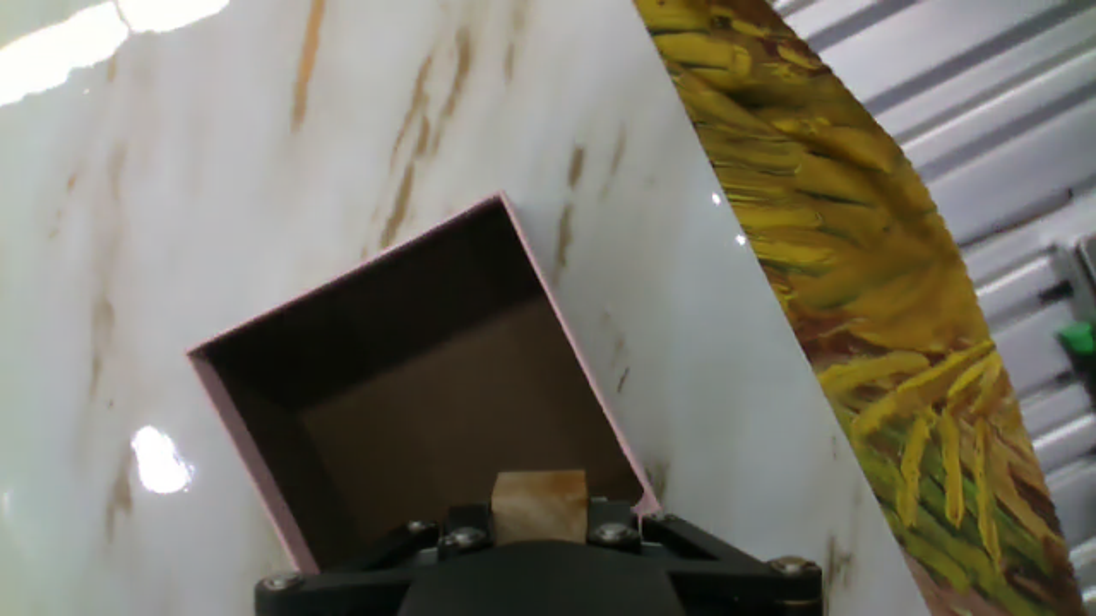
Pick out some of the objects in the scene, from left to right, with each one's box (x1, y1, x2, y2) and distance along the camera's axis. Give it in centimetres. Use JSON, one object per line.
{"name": "pink open box", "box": [190, 195, 652, 572], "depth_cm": 38.1}
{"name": "yellow sunflower painting", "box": [635, 0, 1084, 616], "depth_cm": 37.4}

